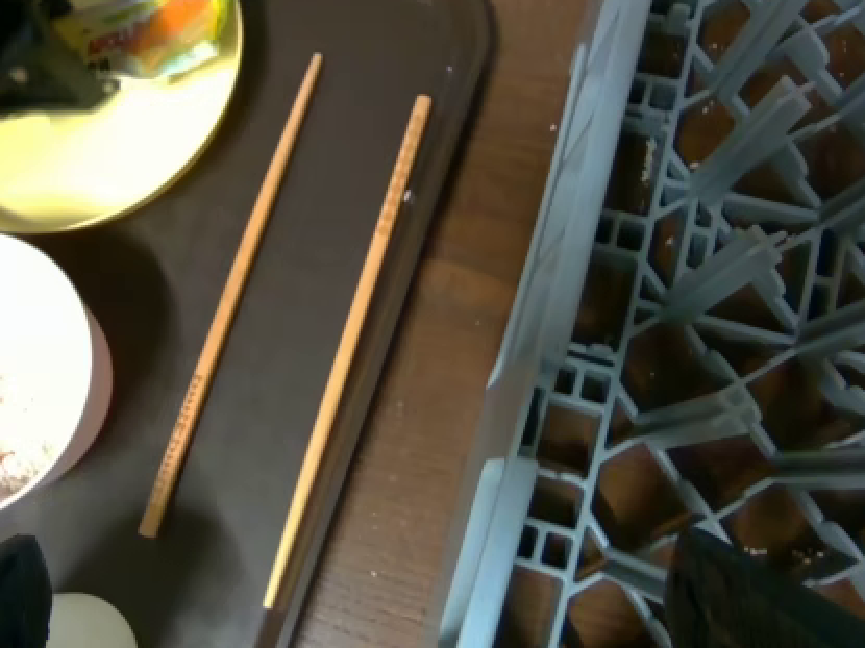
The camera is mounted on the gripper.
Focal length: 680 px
### Side of the black tray at [394, 26] with respect to the end effector: left or right?
Right.

### fingertips to the black tray at [394, 26], forward component along the gripper's axis only? Answer in inches. Roughly is fine.
12 inches.

